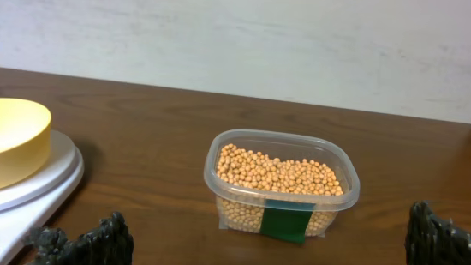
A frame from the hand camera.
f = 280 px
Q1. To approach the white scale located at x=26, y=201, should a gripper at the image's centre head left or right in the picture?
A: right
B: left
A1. B

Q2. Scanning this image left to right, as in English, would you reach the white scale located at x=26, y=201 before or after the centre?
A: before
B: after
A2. A

